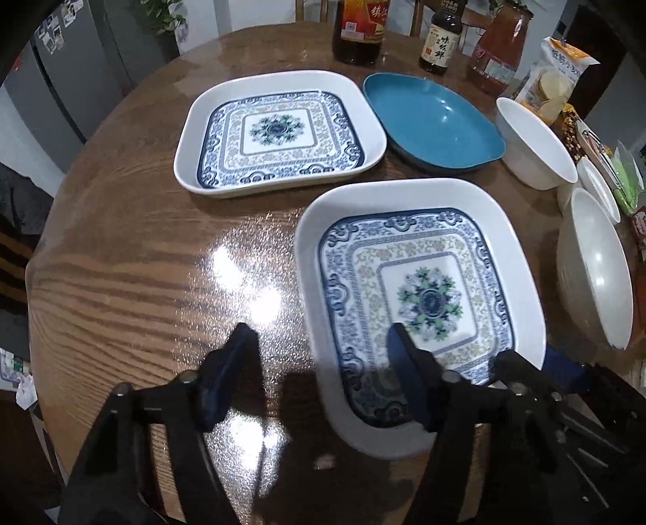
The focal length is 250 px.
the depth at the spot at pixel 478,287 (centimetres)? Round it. 14 centimetres
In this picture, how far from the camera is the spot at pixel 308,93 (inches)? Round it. 8 inches
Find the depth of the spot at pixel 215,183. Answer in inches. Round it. 6 inches
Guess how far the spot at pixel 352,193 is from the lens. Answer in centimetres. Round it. 14 centimetres
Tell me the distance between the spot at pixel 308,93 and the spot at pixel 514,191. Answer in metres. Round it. 0.22 metres
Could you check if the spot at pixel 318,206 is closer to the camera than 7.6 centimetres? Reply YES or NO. NO
